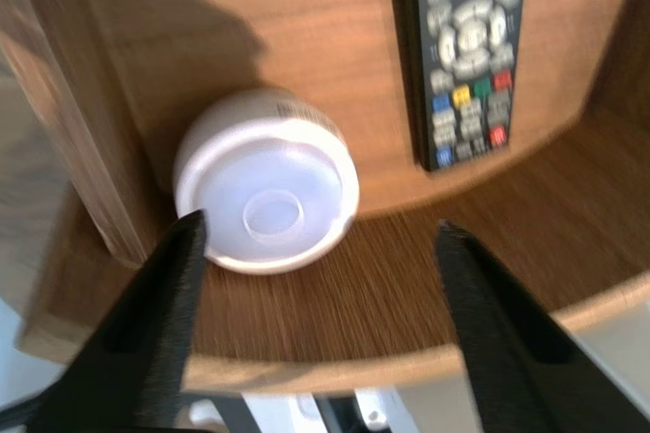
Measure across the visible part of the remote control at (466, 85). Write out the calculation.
Physical size ≈ 5.1 cm
Opposite edges: (411, 85), (513, 85)
Size in the image = 513 - 411 = 102 px
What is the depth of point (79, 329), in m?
0.143
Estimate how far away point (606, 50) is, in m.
0.228
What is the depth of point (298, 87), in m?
0.211
